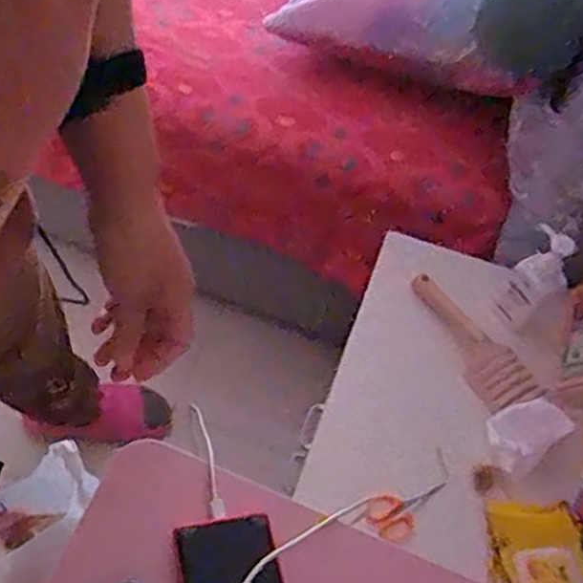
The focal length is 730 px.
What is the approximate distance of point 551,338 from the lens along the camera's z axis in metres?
0.943

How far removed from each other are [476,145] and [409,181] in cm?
10.4

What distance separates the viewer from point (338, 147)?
3.834ft

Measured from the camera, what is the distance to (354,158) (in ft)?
3.813

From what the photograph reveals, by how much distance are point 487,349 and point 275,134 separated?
1.570 ft

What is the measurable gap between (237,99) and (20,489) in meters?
0.716

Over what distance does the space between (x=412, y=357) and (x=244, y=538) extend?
473mm

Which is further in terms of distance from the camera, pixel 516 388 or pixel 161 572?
pixel 516 388

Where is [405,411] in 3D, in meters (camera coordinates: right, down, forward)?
(0.137, 0.151, 0.929)

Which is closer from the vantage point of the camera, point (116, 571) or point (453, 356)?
point (116, 571)

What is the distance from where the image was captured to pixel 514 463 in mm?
869

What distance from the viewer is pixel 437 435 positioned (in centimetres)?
89.1

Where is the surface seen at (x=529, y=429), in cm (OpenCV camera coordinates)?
(26.8, 16.1, 87.4)

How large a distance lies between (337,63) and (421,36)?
13.1cm

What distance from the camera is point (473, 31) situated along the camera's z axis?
1.146m

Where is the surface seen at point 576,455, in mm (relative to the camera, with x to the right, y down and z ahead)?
(320, 190, 877)

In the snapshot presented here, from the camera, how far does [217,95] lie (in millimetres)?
1202

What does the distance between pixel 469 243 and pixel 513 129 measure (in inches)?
6.53

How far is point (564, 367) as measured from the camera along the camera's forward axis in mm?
950

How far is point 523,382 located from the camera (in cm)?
93.7
